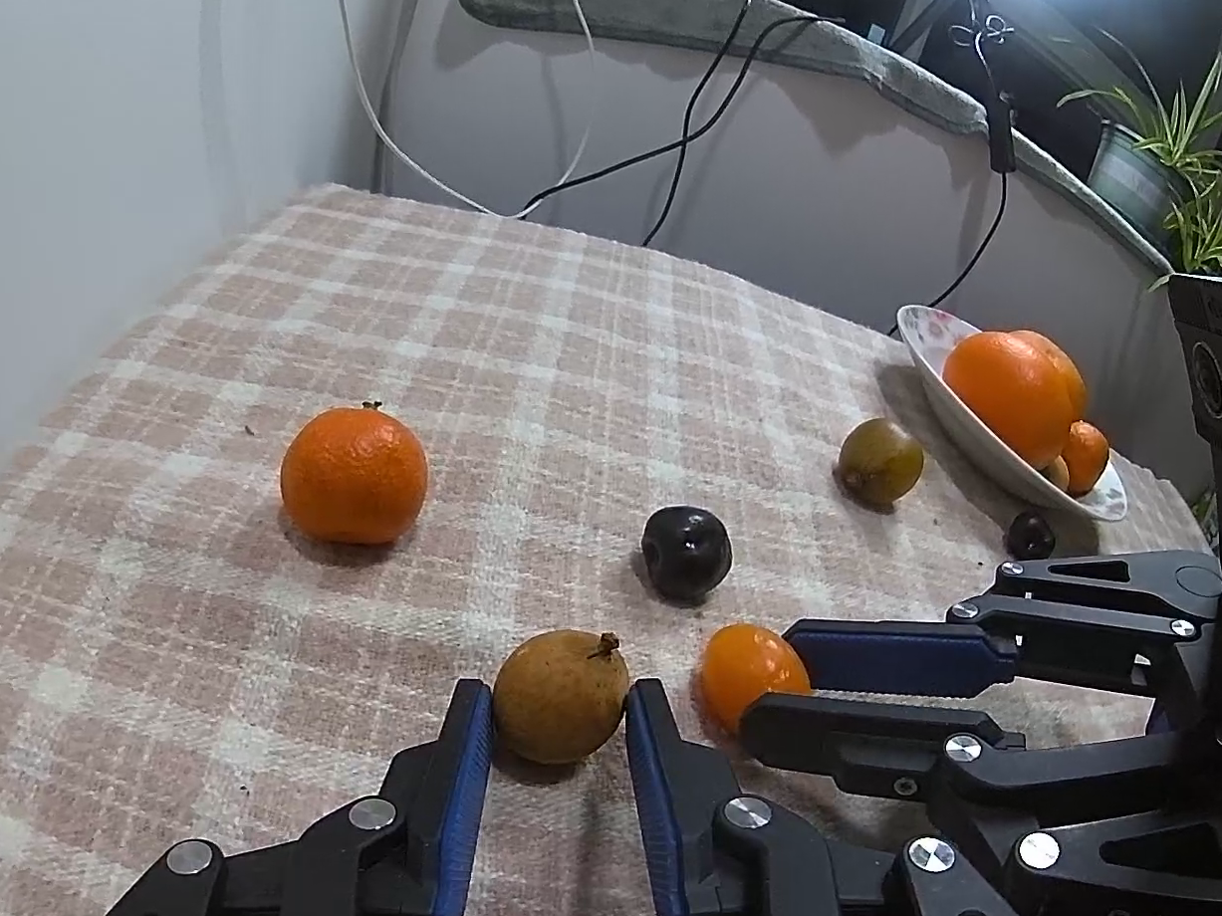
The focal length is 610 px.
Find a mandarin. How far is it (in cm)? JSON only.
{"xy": [353, 473], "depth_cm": 13.4}
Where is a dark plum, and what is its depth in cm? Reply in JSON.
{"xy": [684, 551], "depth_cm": 15.5}
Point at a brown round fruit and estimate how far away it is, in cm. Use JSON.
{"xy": [561, 694], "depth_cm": 11.1}
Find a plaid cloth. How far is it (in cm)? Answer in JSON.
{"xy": [471, 327], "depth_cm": 23.1}
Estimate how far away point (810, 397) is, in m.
0.256
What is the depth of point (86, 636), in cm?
11.3
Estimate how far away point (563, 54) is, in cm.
35.6
